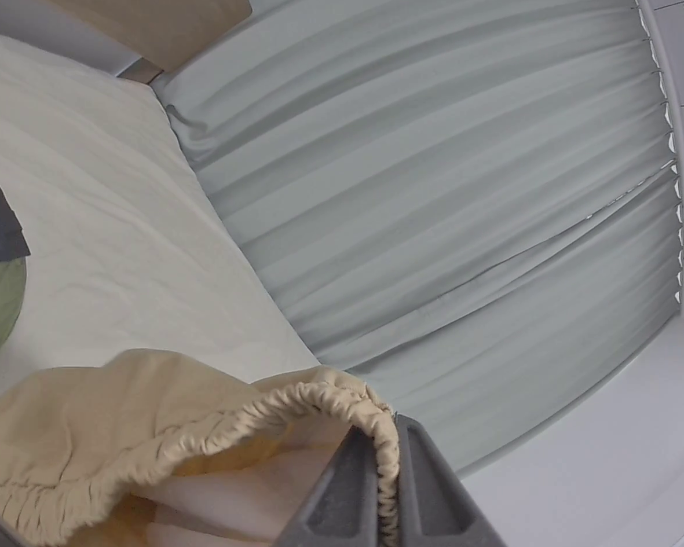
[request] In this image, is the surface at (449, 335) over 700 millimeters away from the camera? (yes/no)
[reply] Yes
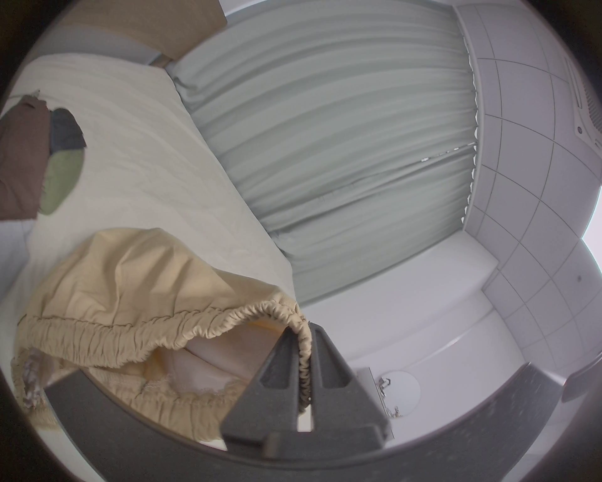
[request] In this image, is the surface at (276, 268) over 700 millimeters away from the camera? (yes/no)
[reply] Yes
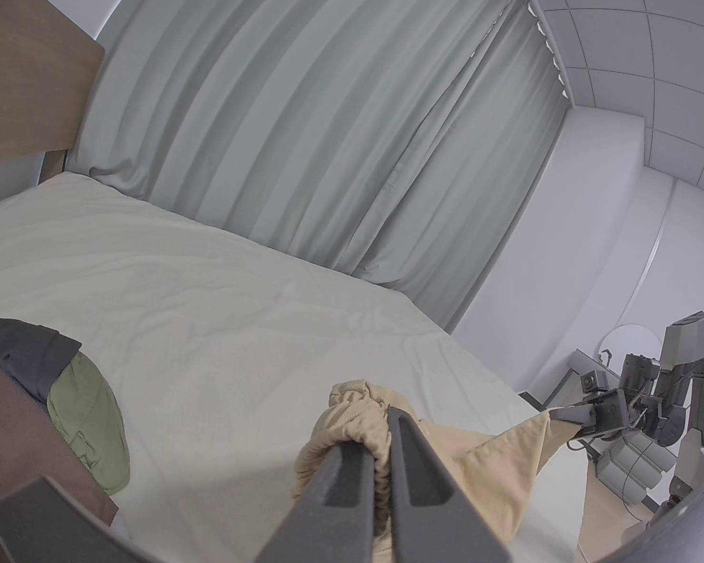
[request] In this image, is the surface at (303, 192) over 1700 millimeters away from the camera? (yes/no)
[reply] No
